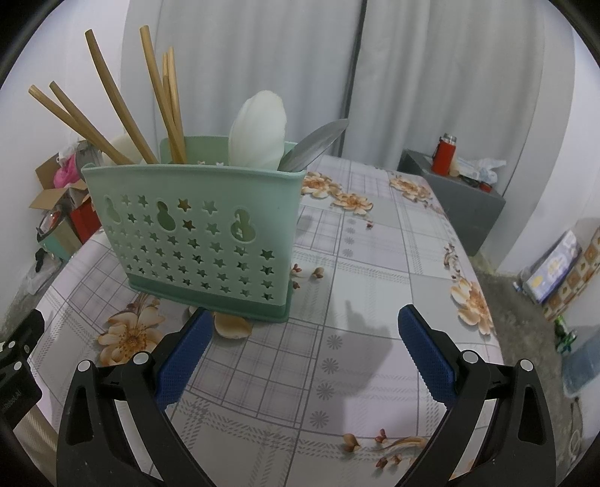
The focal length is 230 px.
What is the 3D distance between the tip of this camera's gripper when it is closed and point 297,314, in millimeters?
125

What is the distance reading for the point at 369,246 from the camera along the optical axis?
33.3 cm

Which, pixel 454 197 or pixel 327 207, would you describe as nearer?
pixel 327 207

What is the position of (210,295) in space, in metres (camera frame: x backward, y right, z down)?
(-0.207, -0.093, 0.048)

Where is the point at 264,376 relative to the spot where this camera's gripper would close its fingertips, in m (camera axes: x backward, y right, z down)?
(-0.060, -0.040, 0.086)

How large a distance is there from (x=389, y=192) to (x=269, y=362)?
396 millimetres

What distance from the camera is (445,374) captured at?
0.200 ft

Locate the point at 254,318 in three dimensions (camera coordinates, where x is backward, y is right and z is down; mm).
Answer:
(-223, -52, 74)

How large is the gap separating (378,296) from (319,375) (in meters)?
0.12

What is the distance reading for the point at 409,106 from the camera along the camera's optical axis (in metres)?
0.89

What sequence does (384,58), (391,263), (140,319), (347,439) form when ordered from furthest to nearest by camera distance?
(384,58), (391,263), (140,319), (347,439)

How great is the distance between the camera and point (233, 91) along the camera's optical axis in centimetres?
86.1

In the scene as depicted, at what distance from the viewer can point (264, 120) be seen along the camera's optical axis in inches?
4.82

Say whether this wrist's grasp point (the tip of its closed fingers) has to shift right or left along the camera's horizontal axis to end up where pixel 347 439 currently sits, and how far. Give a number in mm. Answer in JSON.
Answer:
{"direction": "right", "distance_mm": 35}

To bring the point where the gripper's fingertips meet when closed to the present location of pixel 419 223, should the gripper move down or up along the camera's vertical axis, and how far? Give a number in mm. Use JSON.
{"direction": "up", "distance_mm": 79}

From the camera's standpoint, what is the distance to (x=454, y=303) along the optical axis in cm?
26.6

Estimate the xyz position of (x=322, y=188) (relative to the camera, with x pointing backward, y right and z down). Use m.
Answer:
(-0.429, 0.032, -0.110)

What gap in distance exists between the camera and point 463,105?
867mm

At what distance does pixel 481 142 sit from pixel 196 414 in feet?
5.16

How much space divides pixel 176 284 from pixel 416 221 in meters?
0.39

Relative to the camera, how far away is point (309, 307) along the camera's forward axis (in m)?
0.26

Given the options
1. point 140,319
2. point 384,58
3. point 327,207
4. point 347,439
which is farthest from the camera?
point 384,58

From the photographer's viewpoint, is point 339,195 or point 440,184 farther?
point 440,184

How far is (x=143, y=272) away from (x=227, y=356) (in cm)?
12.3

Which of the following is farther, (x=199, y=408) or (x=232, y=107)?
(x=232, y=107)

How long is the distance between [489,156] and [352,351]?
4.757ft

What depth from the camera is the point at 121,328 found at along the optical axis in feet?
0.59
